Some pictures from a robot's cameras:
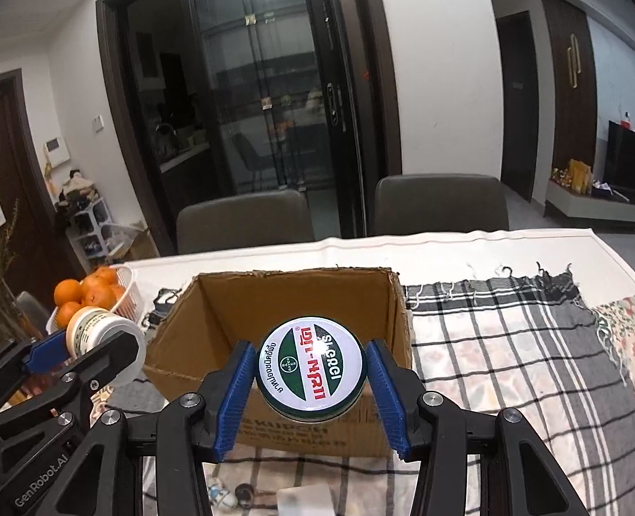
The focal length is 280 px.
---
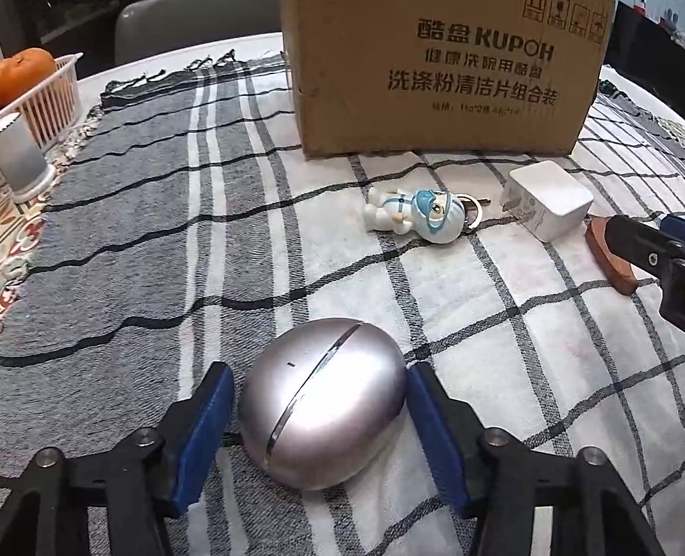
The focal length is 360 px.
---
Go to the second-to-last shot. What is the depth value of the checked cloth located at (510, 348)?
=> 0.328 m
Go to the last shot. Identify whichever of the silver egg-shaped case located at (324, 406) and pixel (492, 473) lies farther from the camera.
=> the silver egg-shaped case located at (324, 406)
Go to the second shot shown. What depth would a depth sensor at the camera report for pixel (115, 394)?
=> 0.121 m
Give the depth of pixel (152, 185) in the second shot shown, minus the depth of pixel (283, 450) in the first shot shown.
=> -0.044 m
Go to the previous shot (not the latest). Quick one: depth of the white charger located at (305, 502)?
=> 0.195 m
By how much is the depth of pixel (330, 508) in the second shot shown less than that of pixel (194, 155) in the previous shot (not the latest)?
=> 2.008 m
